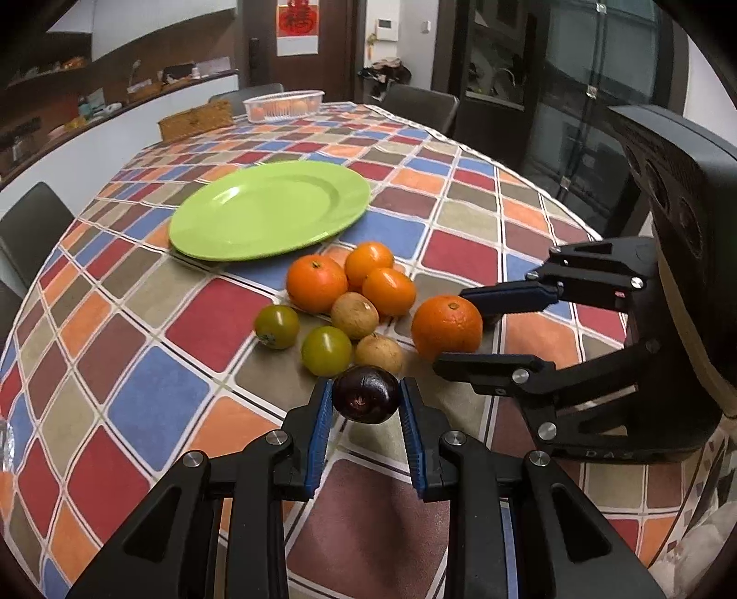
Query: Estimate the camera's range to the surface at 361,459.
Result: 5.2 inches
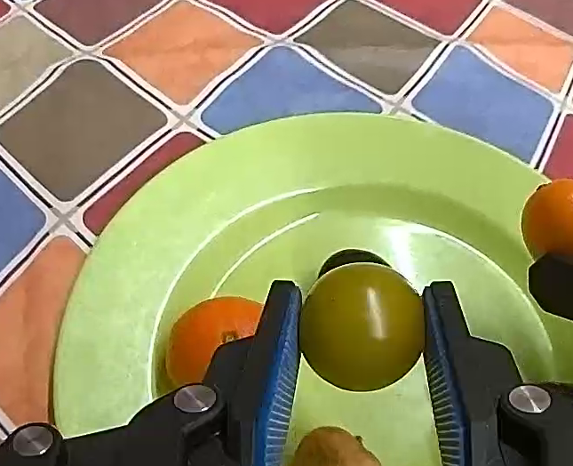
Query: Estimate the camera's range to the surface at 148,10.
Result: 11.8 inches
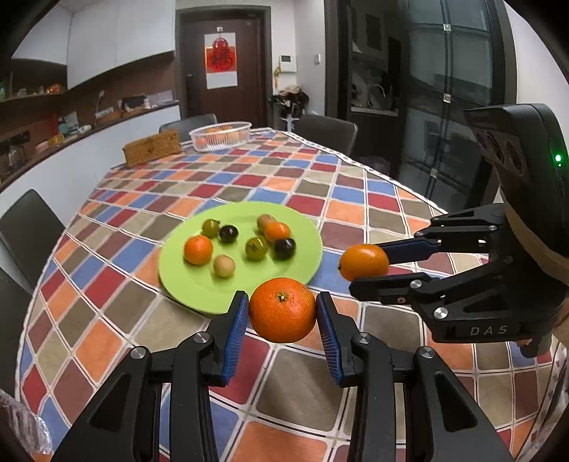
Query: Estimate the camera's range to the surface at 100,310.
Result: 8.3 inches
